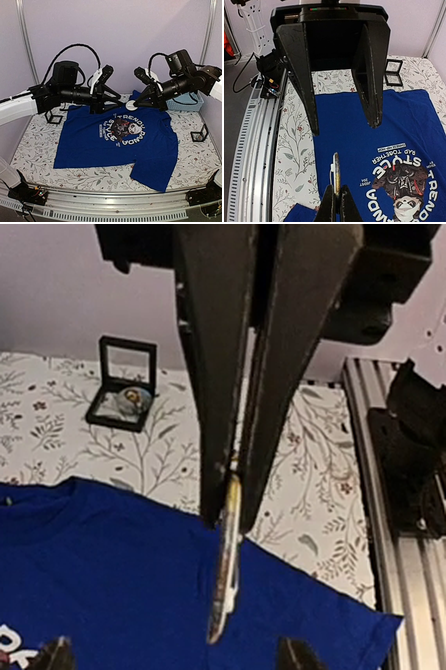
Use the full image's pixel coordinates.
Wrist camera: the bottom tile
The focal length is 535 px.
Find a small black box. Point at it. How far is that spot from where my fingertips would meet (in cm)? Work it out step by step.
Where the fingertips would meet: at (175, 662), depth ≈ 9.4 cm
Small black box: at (124, 384), depth ≈ 66.6 cm
Forward = object depth - fingertip depth = 66.6 - 9.4 = 57.2 cm
Right of the fingertips ≈ -6.2 cm
Down from the fingertips ≈ -6.1 cm
Total distance = √(forward² + right² + down²) = √(57.2² + (-6.2)² + (-6.1)²) = 57.9 cm
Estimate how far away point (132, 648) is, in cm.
41.2
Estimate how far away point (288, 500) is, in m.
0.550
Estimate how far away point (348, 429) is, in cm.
63.4
